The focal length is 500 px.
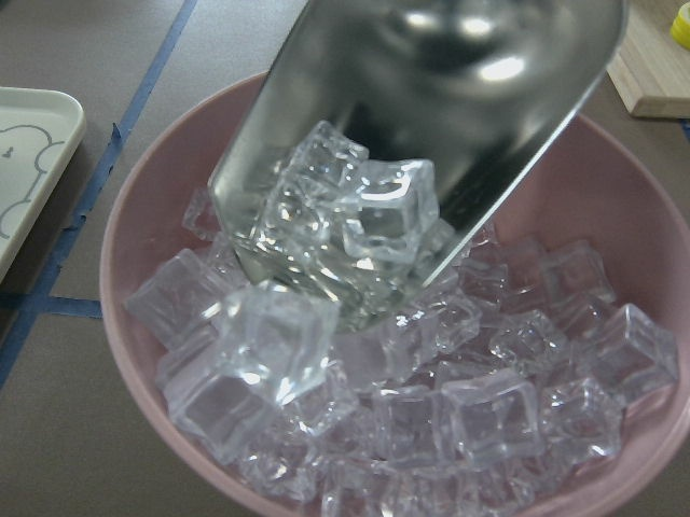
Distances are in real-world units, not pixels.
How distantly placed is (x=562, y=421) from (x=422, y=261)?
0.074 m

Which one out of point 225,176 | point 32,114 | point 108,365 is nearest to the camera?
point 225,176

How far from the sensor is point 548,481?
16.7cm

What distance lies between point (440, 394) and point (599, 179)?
11.9 centimetres

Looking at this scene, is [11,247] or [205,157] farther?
[11,247]

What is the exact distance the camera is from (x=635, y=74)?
381mm

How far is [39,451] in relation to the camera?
214mm

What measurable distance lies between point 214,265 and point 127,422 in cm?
8.7

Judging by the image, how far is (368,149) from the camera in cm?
19.1

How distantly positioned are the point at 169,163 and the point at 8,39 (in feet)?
1.003

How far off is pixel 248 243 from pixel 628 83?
0.349 meters

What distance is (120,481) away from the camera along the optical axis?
0.686ft

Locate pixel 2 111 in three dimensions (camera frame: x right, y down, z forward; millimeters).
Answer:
(-231, -101, 336)

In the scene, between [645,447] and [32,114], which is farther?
[32,114]

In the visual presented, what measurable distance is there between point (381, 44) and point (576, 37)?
0.227ft

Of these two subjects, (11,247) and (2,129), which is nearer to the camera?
(11,247)

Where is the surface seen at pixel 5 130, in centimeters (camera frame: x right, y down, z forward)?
(-22.2, -8.5, 32.6)

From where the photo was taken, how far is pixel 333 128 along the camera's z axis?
0.619 ft

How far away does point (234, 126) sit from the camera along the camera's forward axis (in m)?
0.219

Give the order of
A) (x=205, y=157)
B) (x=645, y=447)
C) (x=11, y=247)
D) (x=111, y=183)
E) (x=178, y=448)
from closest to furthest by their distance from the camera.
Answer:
(x=178, y=448) → (x=645, y=447) → (x=205, y=157) → (x=11, y=247) → (x=111, y=183)

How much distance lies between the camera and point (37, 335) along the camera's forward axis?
0.805 feet

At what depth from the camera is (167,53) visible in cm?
38.9

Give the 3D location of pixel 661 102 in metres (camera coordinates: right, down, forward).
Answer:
(0.234, -0.118, 0.370)
